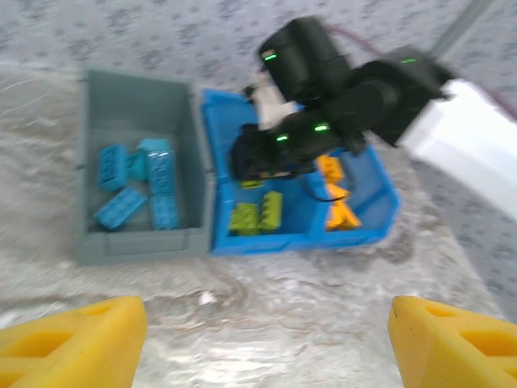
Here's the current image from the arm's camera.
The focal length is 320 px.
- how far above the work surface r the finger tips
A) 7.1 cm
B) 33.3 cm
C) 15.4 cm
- B) 33.3 cm
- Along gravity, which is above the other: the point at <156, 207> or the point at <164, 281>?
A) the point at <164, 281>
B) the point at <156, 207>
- B) the point at <156, 207>
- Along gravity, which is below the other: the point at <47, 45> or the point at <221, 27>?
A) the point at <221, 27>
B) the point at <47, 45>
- B) the point at <47, 45>
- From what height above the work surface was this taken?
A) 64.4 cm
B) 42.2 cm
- B) 42.2 cm
